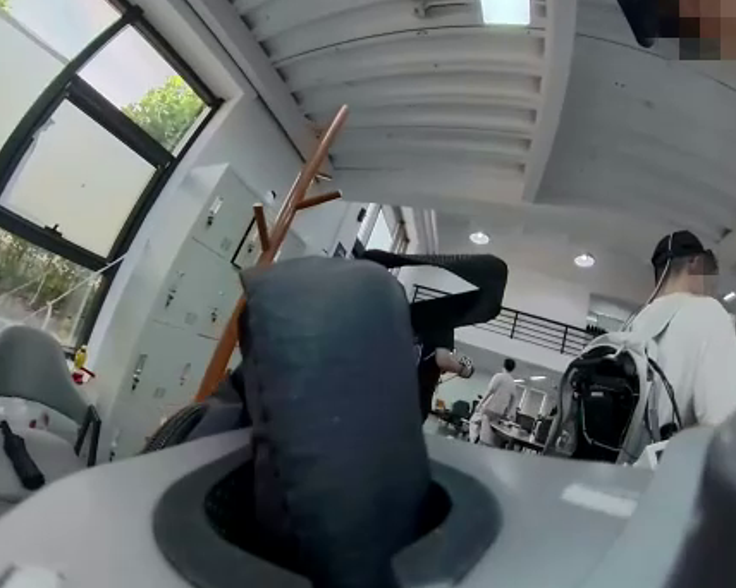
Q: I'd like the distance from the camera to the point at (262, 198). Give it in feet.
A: 4.7
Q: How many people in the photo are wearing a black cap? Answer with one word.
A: One
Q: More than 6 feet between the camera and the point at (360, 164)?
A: yes
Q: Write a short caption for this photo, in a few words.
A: Tilted view of people in a bright workspace
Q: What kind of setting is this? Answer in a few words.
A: Indoors, in an open office-like room
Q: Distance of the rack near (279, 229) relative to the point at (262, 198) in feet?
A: 3.8
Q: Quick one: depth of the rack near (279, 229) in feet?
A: 1.5
